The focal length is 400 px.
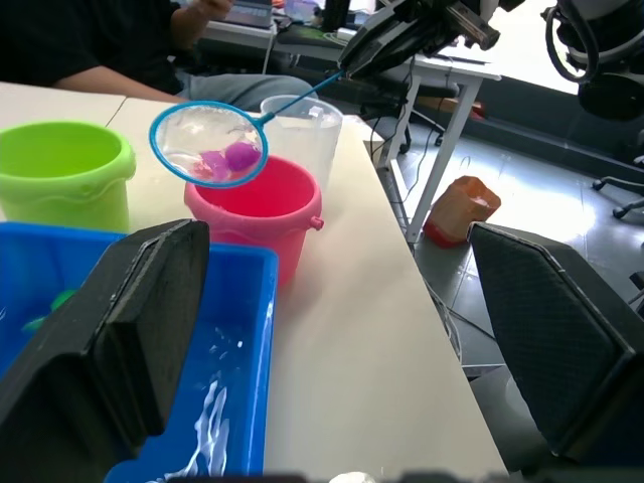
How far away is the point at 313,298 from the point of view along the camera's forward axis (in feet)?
1.23

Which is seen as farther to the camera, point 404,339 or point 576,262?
point 404,339

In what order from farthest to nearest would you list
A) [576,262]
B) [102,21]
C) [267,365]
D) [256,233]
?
[102,21] > [256,233] > [267,365] > [576,262]

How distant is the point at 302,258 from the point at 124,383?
0.36 metres

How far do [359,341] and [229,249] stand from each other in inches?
5.44

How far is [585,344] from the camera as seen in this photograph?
62 millimetres

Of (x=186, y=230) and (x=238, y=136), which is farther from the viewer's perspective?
(x=238, y=136)

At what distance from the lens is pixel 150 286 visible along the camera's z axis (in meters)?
0.06

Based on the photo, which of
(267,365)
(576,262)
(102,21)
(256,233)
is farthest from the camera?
(102,21)

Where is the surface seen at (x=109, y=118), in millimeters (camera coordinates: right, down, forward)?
(-347, -201, 645)

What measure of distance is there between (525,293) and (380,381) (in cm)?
25.7

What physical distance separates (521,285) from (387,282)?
33.7cm

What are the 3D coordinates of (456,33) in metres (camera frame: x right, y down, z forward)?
(0.102, -0.156, 0.297)

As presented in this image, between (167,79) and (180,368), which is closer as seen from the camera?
(180,368)

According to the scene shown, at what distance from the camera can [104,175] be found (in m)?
0.32

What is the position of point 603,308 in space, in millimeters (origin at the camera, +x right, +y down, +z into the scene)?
(44, 11, 61)

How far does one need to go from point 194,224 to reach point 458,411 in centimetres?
28.4

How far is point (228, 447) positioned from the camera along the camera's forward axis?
24.0 cm

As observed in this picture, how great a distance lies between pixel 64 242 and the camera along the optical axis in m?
0.28

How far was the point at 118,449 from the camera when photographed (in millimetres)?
66

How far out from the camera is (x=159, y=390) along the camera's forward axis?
0.07m

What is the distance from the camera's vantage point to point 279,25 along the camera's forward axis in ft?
4.12

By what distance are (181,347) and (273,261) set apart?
0.22m
